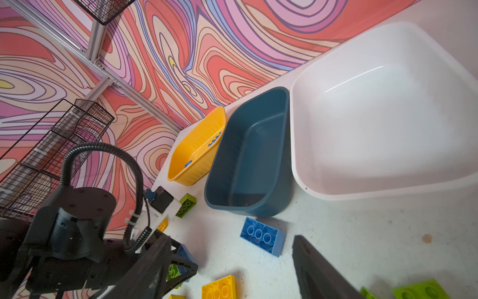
Counting objects from the left edge of the photo, would the studs-up green brick @ (188, 200) be counted before the blue lego @ (266, 237)?
yes
A person stands across from the camera looking straight at it. To that person, is the blue lego @ (266, 237) on the right or left side of the studs-up green brick @ (188, 200)?
left
If a ripple spread out evenly in all directions from the camera, which object would it pass first, the blue lego @ (266, 237) or the studs-up green brick @ (188, 200)?
the blue lego
